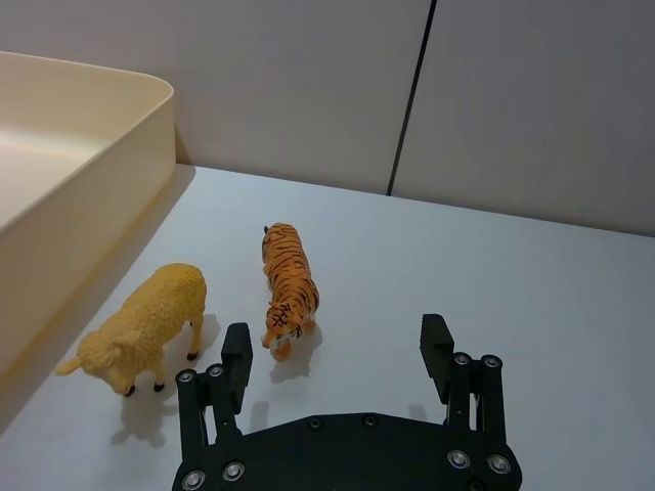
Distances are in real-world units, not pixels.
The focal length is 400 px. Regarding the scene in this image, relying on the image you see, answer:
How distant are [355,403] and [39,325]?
7.10 inches

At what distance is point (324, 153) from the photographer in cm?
39.1

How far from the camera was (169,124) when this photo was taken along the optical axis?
0.32m

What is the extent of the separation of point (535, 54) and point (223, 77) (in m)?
0.26

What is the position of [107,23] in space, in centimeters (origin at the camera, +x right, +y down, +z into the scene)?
(-18.6, -19.0, 34.0)

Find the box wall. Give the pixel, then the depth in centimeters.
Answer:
(83, 195), 22.8 centimeters

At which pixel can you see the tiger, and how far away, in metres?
(289, 279), 0.221 metres

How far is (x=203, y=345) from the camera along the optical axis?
0.24 meters

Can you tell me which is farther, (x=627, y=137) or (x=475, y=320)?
(x=627, y=137)

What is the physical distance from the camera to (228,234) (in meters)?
0.32

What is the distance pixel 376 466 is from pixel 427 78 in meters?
0.31

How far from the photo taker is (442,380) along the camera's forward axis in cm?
15.1

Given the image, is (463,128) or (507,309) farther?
(463,128)

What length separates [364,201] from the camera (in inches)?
15.00

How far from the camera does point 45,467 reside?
0.604 ft

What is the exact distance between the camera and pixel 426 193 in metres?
0.40

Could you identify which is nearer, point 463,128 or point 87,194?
point 87,194

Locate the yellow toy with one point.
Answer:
[146,325]

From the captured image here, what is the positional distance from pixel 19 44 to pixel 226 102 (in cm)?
19.0

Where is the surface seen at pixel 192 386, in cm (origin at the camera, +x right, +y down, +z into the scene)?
(-4.8, 5.0, 14.4)
